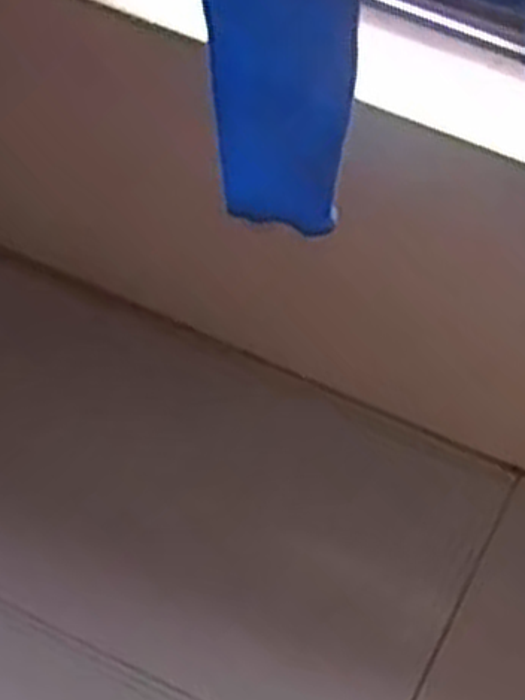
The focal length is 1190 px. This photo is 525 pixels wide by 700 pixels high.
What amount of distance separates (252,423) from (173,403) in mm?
105

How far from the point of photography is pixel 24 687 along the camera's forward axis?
145.7cm

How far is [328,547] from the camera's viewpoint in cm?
147.0

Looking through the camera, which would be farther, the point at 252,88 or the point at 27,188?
the point at 27,188

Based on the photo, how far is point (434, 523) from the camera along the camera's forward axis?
4.647 feet

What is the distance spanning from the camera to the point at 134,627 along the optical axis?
1515mm

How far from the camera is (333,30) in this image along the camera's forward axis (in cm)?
74.0

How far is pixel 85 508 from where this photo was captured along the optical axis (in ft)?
5.075

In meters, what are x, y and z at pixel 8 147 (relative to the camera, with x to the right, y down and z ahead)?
(-0.293, -0.236, 1.444)

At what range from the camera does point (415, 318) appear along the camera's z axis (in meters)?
1.460

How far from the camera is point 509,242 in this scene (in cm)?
138.8

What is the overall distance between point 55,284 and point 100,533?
32.1 centimetres

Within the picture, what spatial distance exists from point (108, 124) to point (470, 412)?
545 mm

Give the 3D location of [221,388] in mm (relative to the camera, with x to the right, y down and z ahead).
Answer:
(-50, 50, 1526)

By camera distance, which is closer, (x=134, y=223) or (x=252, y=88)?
(x=252, y=88)

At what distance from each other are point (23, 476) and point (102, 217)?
348 mm

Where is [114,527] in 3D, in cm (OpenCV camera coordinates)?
(-18.6, 22.6, 153.8)

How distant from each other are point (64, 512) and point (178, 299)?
0.308 meters

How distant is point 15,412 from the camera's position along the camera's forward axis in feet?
5.120

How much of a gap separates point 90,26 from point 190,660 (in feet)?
2.525
